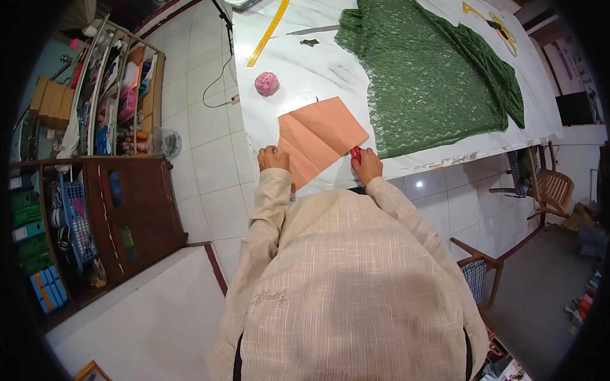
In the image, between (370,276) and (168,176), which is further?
(168,176)

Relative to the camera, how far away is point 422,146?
1.886 ft

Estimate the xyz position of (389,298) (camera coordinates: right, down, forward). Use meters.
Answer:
(0.093, 0.121, 0.182)

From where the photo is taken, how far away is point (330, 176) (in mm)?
600

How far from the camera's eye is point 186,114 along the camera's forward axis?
140.9 centimetres

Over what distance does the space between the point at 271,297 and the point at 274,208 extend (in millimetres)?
300

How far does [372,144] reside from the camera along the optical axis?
22.98 inches

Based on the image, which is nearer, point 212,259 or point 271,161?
point 271,161

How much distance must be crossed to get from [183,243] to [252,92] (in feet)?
4.944

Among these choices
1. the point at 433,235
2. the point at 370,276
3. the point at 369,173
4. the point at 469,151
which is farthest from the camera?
the point at 469,151

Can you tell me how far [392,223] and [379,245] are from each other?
0.120m

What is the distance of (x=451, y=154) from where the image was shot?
0.565 m

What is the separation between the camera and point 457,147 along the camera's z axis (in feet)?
1.831

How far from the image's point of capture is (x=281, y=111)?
59.1cm

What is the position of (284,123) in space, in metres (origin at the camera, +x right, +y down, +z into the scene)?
(-0.065, -0.210, 0.594)

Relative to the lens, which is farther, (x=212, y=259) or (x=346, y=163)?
(x=212, y=259)

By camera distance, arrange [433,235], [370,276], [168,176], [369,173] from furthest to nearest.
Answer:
[168,176]
[369,173]
[433,235]
[370,276]

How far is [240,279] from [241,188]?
3.995 feet

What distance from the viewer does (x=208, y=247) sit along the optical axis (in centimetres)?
147.8

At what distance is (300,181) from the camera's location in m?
0.608

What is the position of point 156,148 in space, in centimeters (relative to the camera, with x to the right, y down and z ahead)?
(-123.8, -35.1, 126.9)

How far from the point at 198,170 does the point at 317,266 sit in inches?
60.55

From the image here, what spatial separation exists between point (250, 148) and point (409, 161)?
524mm
